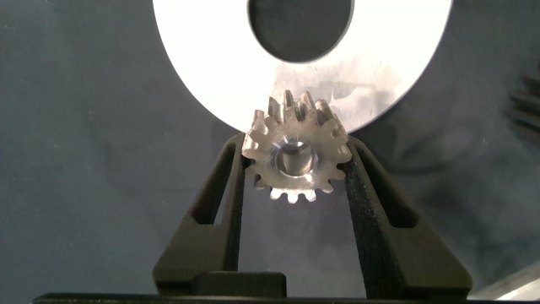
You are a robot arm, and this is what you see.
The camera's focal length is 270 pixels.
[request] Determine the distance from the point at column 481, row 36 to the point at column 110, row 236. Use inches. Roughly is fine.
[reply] 10
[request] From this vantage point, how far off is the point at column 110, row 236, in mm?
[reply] 200
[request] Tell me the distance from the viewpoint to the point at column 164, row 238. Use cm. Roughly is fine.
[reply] 20
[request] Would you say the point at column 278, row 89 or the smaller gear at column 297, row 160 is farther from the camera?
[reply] point at column 278, row 89
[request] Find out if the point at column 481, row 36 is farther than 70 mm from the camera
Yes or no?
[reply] Yes.
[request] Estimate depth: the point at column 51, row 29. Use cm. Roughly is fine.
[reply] 14
